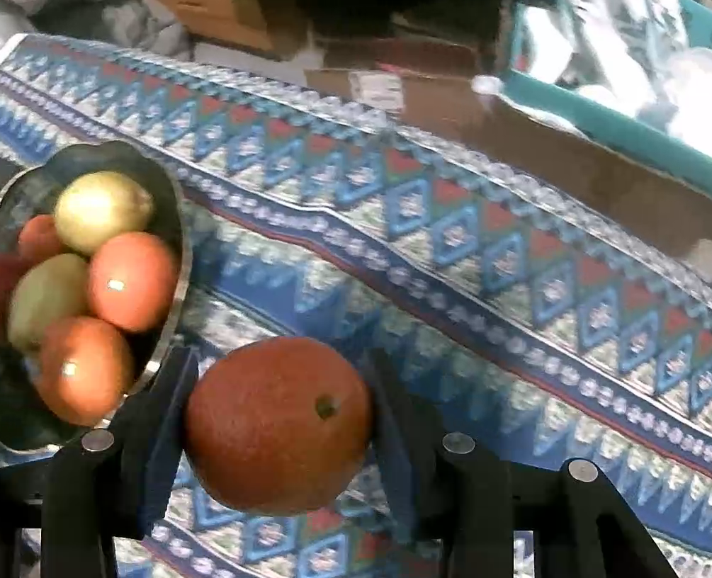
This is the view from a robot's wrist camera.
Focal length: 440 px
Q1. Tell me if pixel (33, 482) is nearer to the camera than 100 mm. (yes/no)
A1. yes

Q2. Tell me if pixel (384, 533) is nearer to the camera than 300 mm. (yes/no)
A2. yes

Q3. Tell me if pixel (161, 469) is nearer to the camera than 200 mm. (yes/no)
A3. yes

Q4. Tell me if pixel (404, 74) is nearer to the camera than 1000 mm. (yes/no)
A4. yes

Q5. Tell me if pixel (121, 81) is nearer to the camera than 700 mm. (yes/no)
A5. yes

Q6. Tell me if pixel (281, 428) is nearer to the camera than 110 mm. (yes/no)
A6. yes

